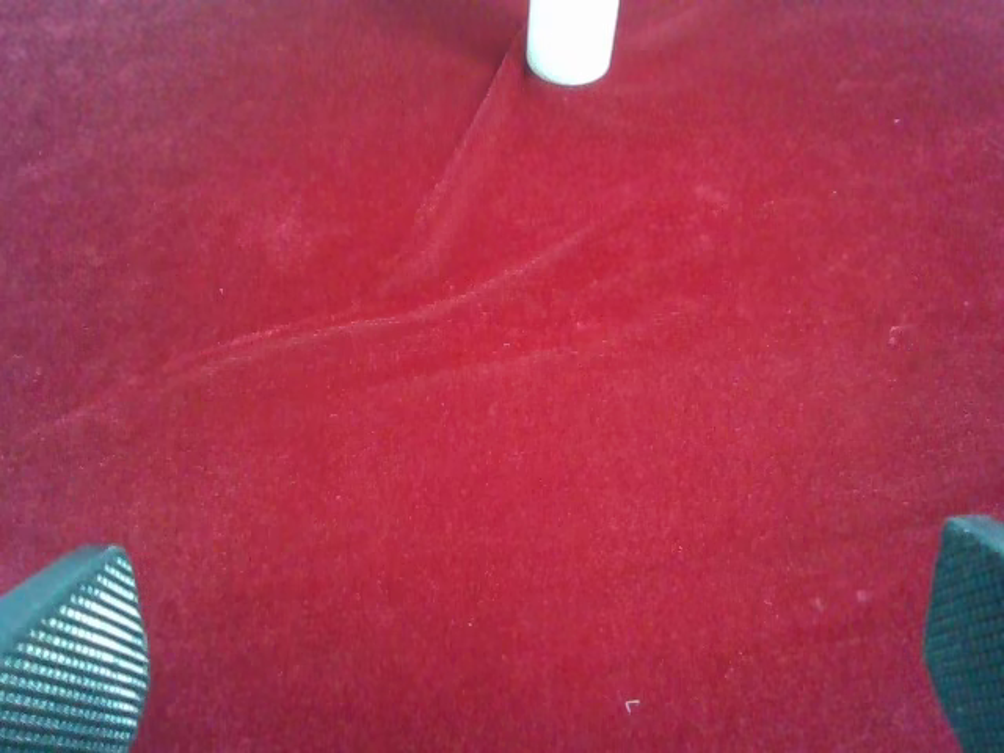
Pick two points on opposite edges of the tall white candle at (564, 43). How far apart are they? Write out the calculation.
True size ≈ 4.9 cm
Opposite edges: (526, 43), (614, 43)
Size in pixels = 614 - 526 = 88 px
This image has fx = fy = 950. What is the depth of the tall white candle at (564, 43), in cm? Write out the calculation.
Depth = focal length · true size / size in pixels = 950 · 4.9 / 88 = 52.9 cm
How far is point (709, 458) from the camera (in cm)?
41.1
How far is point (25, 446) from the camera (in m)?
0.404
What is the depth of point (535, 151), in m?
0.514
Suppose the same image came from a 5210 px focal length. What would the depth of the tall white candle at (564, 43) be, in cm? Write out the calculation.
Depth = focal length · true size / size in pixels = 5210 · 4.9 / 88 = 290.1 cm
